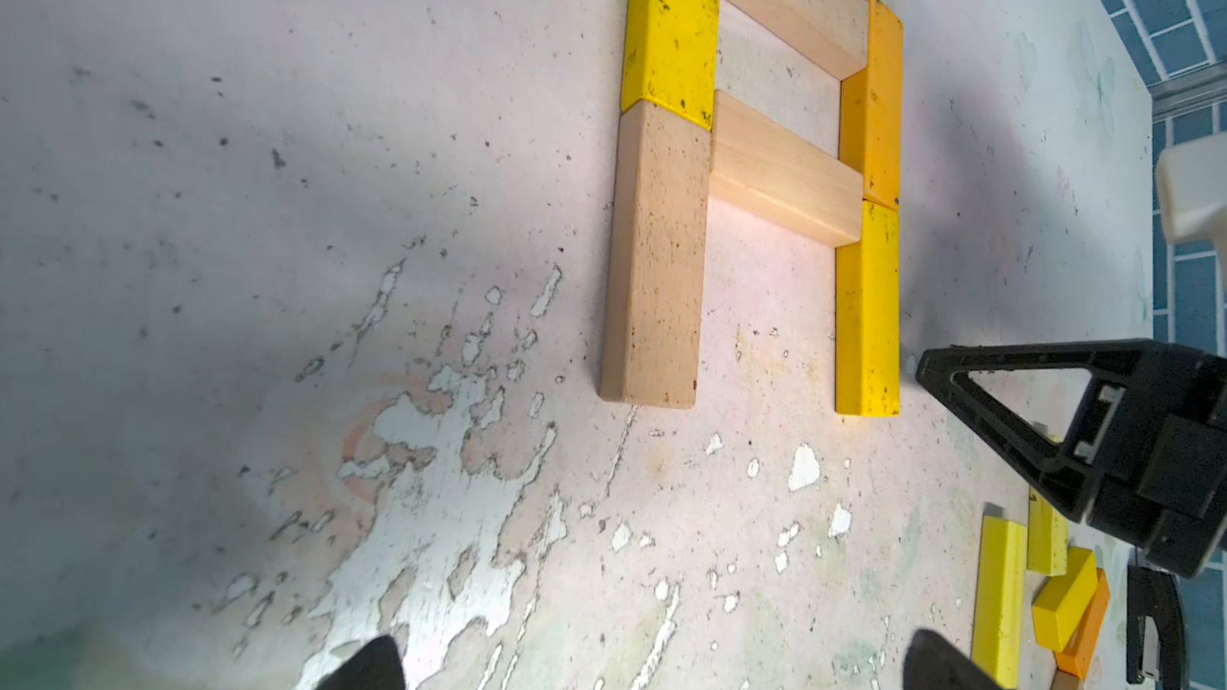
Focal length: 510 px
Q: What distance separates the yellow plank near [874, 87] from the yellow block near [672, 30]?
A. 12.0 cm B. 6.9 cm
A: A. 12.0 cm
Q: What's the actual width across the tan plank near [773, 173]?
A. 2.0 cm B. 3.4 cm
A: B. 3.4 cm
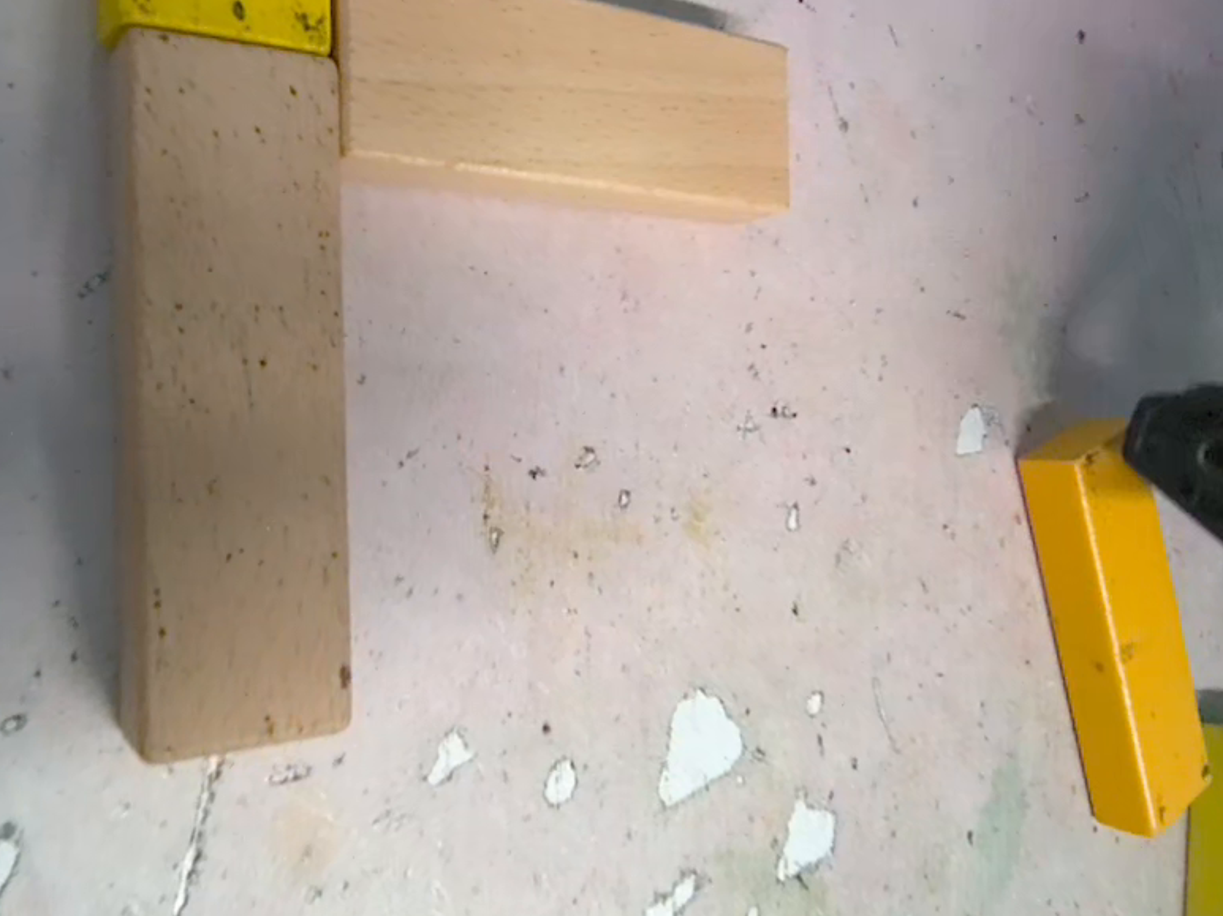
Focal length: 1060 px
Q: What's the actual width across the yellow plank near [1094, 518]?
A. 9.3 cm B. 5.2 cm C. 2.9 cm
A: C. 2.9 cm
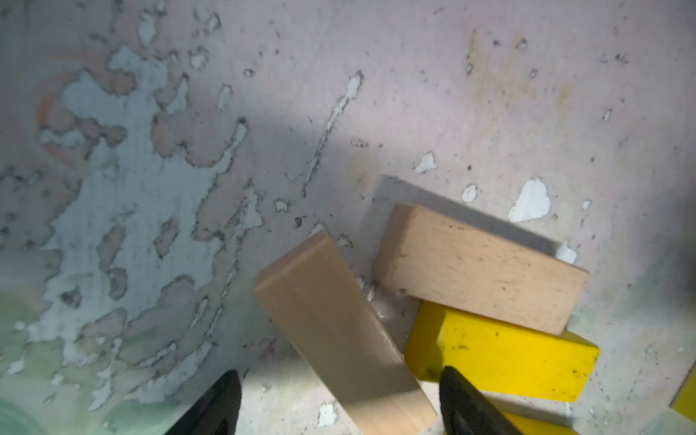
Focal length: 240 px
Q: What's the actual width across the yellow block near [513, 360]?
A. 3.0 cm B. 13.5 cm C. 6.3 cm
A: A. 3.0 cm
